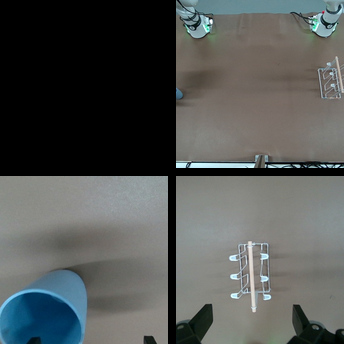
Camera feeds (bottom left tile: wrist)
Query: Can you confirm the cup seen at 45,321 lies to the right of the end effector?
(a) Yes
(b) No
Result: (b)
Query: how far is the cup seen at 45,321 in front of gripper along the direction its pointing
(a) 14.4cm
(b) 3.8cm
(c) 7.4cm
(d) 28.1cm
Result: (c)
